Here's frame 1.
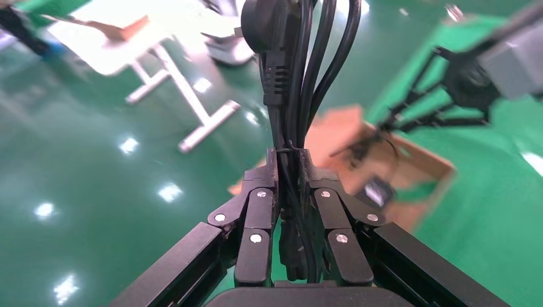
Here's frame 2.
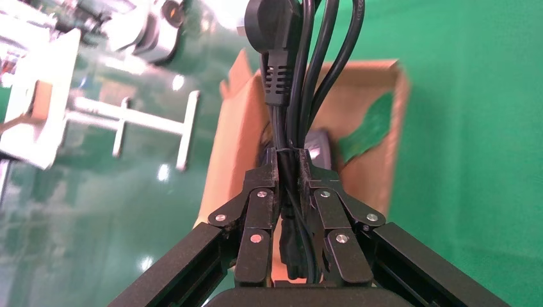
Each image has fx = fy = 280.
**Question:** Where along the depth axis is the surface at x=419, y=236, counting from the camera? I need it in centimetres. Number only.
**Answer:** 27.3

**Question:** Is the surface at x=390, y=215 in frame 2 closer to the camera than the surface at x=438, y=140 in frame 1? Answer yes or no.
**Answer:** yes

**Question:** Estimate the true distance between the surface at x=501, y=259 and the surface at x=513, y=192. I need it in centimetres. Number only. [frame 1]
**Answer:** 12.0

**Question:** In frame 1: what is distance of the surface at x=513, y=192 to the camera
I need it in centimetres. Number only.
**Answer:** 45.1

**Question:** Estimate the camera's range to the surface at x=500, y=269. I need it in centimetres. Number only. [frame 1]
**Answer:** 39.8

